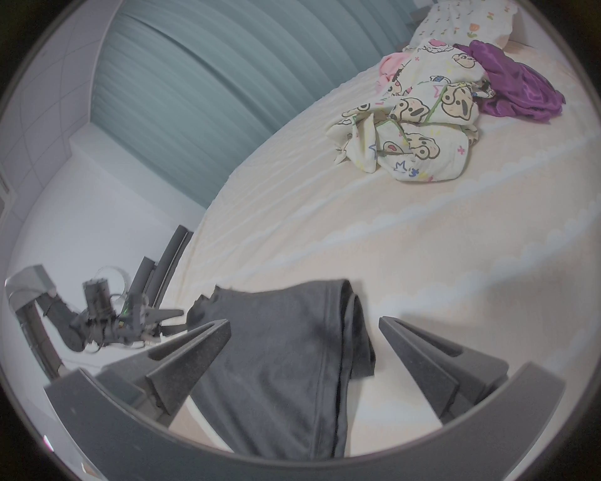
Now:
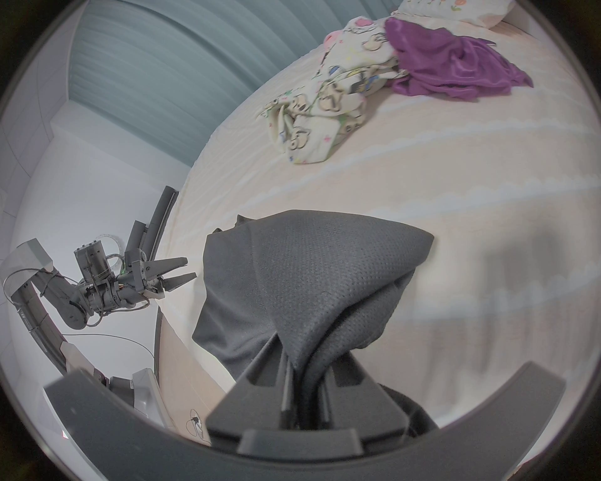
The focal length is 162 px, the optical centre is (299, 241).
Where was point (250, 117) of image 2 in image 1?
[282, 150]
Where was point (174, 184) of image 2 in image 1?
[188, 224]
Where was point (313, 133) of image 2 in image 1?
[440, 143]
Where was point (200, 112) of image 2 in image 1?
[219, 153]
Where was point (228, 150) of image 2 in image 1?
[260, 183]
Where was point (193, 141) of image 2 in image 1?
[210, 182]
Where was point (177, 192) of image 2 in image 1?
[190, 232]
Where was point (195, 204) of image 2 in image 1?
[218, 244]
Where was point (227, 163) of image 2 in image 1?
[264, 195]
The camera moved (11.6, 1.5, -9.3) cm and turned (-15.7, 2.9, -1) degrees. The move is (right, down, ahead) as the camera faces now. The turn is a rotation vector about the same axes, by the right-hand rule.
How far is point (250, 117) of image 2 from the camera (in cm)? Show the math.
Same point in image 1: (282, 150)
Lens distortion: too large to triangulate
Depth by eye: about 54.3 cm
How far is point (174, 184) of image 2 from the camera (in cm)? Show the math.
Same point in image 1: (188, 224)
Lens distortion: too large to triangulate
Depth by eye: about 200.9 cm
